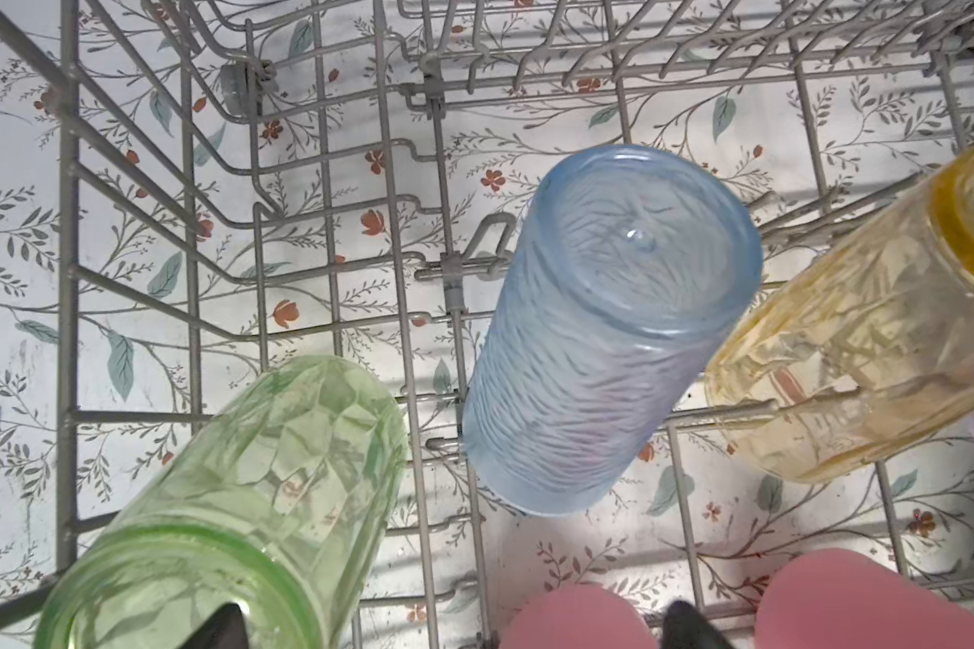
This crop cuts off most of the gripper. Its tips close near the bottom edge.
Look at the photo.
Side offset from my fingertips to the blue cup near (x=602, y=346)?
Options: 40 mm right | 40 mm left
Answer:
40 mm right
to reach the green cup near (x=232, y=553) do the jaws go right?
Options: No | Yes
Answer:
No
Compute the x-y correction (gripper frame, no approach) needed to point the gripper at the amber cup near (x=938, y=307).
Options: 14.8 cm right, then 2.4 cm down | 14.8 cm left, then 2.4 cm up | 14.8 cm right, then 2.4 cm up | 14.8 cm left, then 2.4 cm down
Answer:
14.8 cm right, then 2.4 cm up
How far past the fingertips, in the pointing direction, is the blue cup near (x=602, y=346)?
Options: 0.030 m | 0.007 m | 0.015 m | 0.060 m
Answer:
0.060 m
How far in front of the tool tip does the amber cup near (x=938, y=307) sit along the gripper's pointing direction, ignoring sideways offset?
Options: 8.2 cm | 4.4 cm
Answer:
8.2 cm
